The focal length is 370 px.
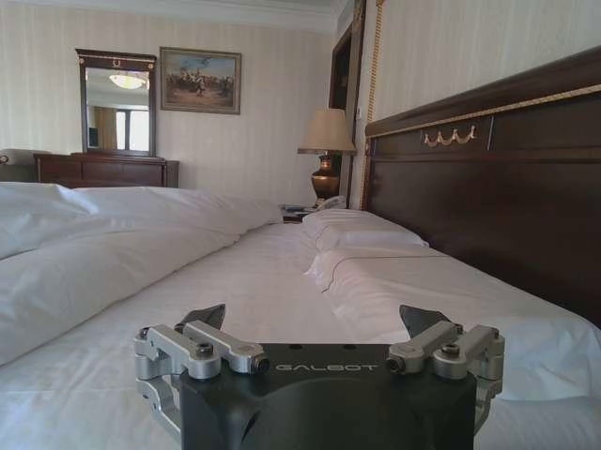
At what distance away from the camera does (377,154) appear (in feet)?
6.799

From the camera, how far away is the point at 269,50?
367.6cm

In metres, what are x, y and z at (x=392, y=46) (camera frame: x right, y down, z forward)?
(0.535, -1.006, 2.018)

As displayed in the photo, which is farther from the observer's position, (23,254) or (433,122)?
(433,122)

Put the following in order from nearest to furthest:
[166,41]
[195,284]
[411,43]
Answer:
[195,284] < [411,43] < [166,41]

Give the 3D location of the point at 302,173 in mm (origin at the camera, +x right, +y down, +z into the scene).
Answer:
(71, -576, 3919)

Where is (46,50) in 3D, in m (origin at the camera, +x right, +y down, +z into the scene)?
(-2.379, -1.700, 3.469)

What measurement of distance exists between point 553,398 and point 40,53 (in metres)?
4.492

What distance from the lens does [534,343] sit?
57.8 centimetres

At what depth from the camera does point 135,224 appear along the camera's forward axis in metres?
1.024

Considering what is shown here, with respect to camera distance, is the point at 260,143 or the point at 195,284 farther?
the point at 260,143

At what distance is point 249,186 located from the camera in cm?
389.3

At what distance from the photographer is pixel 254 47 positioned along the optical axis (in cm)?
365.5

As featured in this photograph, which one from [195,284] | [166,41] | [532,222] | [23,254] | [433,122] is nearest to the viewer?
[23,254]

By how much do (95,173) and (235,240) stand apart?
7.877 feet

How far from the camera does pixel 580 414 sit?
20.59 inches

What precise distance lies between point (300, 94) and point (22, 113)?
2742 mm

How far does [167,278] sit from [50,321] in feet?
1.347

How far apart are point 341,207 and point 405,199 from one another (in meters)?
0.729

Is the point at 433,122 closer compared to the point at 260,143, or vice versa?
the point at 433,122

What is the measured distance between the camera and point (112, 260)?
84.0 centimetres

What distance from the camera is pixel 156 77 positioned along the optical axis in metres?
3.609

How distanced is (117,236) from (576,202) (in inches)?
41.54
